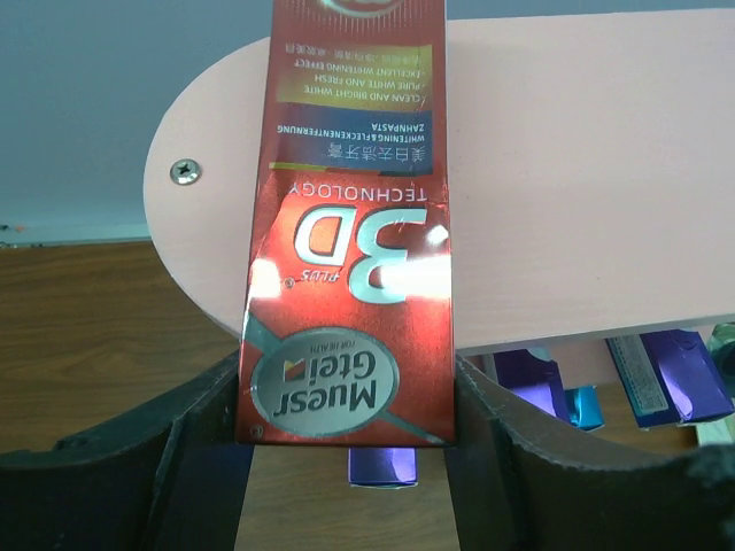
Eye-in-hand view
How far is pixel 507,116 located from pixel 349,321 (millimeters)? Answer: Around 145mm
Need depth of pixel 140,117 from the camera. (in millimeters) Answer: Around 432mm
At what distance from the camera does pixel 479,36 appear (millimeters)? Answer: Around 234mm
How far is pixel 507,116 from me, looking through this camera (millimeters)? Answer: Around 211mm
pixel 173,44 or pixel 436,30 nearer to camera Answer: Pixel 436,30
